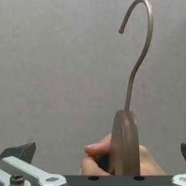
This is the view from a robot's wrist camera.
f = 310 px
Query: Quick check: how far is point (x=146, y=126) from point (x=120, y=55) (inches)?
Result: 16.7 inches
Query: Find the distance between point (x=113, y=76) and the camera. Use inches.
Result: 67.9 inches
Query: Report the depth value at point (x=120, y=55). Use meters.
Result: 1.751 meters
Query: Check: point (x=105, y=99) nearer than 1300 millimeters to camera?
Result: no
